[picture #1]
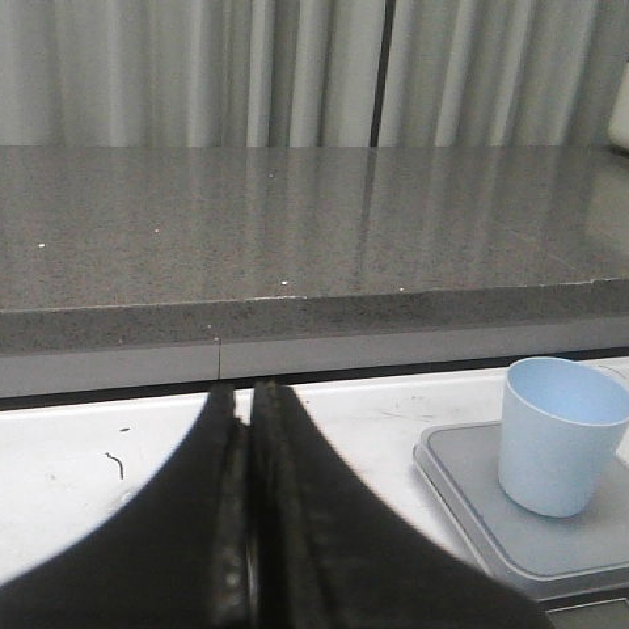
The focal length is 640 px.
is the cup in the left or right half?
Right
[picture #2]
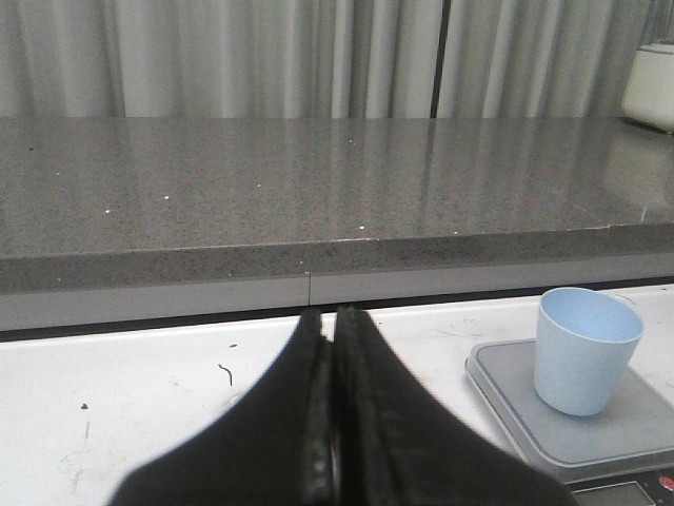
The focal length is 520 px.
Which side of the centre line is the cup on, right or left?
Right
